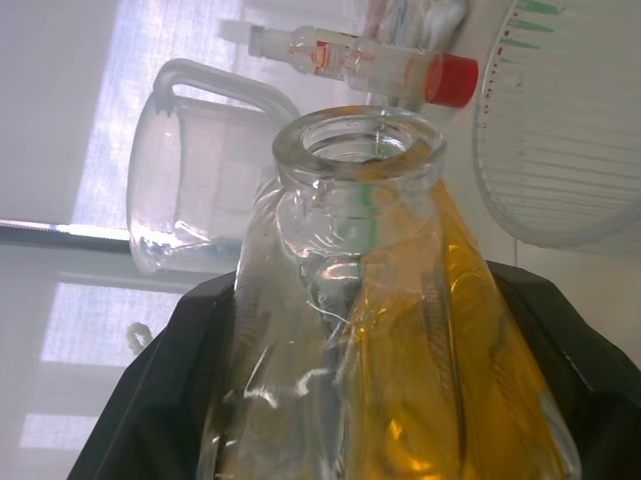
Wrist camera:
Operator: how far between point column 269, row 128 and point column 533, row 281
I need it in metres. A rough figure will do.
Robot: 0.32 metres or so.
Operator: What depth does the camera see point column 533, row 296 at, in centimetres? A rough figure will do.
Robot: Roughly 7 centimetres.
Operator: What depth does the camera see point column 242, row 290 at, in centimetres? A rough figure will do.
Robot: 8 centimetres or so.
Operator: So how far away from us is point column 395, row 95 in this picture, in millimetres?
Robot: I'd say 329 millimetres.
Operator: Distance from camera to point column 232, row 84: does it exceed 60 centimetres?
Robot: No
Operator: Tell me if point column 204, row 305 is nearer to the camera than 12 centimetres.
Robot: Yes
